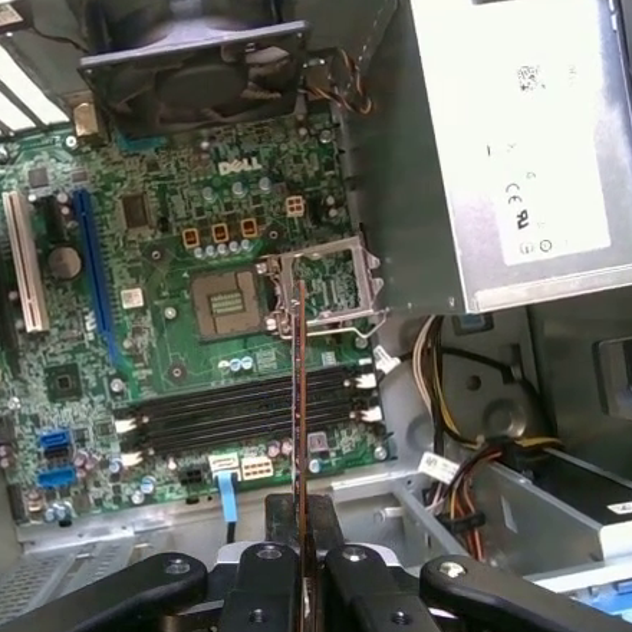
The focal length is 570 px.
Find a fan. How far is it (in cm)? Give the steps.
Position in the image: (190, 65)
Edge pixels: (81, 63), (303, 63)
Apparent span = 303 - 81 = 222 px
Physical span: about 9.4 cm
Depth = focal length * physical span / apparent span = 570 * 9.4 / 222 = 24.1 cm
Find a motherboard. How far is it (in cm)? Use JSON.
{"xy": [135, 266], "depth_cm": 35.7}
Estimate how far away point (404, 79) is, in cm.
23.9
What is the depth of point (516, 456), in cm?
30.7
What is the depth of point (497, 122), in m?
0.217
